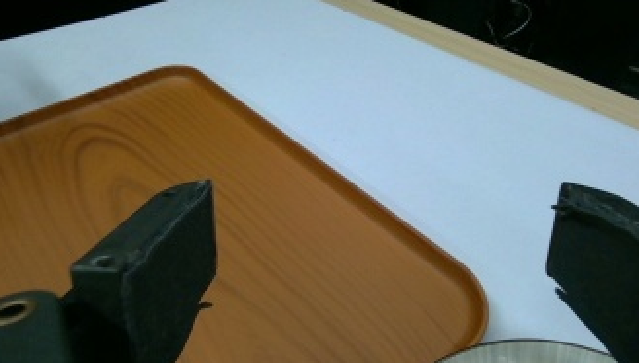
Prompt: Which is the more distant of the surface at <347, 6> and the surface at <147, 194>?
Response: The surface at <347, 6>

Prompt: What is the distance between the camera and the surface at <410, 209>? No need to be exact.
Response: Roughly 11 in

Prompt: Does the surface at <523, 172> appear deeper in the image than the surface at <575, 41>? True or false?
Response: False

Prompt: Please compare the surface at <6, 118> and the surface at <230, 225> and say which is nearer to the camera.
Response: The surface at <230, 225>

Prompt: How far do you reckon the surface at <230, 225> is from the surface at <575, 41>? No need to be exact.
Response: Roughly 62 in

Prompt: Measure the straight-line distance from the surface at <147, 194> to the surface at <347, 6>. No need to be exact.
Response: Roughly 17 in

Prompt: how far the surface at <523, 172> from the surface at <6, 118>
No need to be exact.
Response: Roughly 18 in

